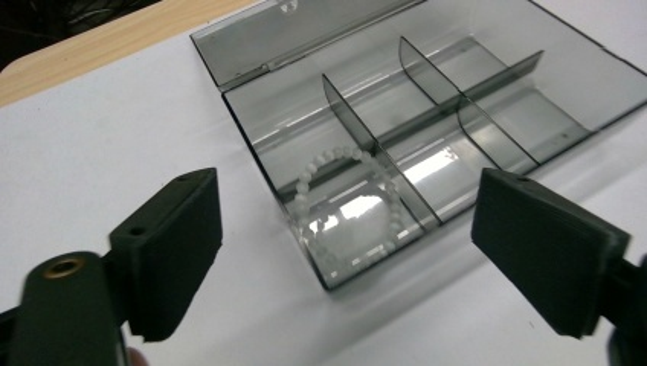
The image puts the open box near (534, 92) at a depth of 20.9 centimeters.
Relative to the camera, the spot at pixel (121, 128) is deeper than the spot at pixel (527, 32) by 4.0 centimeters.
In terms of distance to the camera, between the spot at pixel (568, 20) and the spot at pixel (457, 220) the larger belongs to the spot at pixel (568, 20).
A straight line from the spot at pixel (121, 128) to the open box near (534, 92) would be 28.2 centimeters long.
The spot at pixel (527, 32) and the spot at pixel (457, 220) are 12.4 centimeters apart.
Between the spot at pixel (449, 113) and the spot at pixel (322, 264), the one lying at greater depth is the spot at pixel (449, 113).
